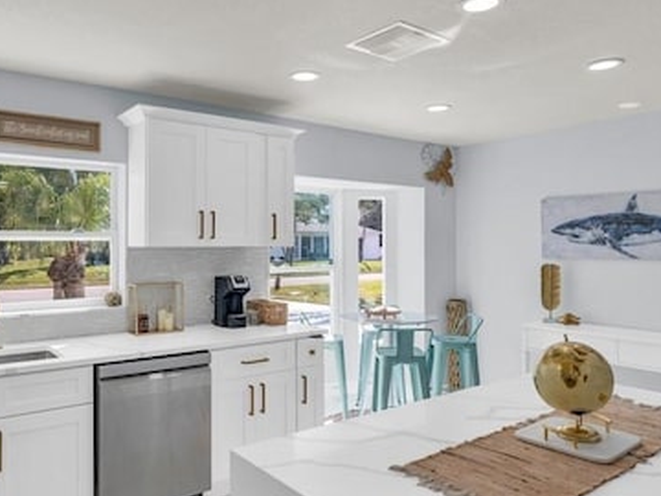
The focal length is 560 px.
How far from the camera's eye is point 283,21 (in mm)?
2406

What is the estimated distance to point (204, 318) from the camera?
3.82 m

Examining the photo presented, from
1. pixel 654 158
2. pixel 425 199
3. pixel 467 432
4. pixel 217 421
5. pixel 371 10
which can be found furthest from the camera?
pixel 425 199

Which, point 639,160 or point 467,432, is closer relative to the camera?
point 467,432

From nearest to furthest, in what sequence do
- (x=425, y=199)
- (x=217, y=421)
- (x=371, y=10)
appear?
(x=371, y=10) < (x=217, y=421) < (x=425, y=199)

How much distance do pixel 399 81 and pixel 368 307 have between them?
235 centimetres

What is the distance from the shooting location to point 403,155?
16.7 ft

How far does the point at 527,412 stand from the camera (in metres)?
1.90

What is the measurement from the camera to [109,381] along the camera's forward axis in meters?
2.75

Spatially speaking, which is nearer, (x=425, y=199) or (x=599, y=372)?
(x=599, y=372)

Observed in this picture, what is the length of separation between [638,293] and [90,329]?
3.89 metres

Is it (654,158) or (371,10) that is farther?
(654,158)

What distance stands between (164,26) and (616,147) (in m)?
3.57

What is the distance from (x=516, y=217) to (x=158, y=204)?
10.6 feet

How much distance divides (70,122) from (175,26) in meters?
1.17

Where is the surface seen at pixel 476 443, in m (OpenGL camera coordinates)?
(0.39, -0.53, -1.58)

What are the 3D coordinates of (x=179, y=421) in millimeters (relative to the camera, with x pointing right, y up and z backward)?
(-826, -936, -2992)

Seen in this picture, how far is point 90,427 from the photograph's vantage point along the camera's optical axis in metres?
2.74

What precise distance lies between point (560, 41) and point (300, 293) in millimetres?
2878

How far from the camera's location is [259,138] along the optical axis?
371 centimetres

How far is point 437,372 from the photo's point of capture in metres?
4.78

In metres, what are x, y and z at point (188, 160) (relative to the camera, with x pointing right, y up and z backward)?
(-0.88, 0.53, -3.37)

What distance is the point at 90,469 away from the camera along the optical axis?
2.74m
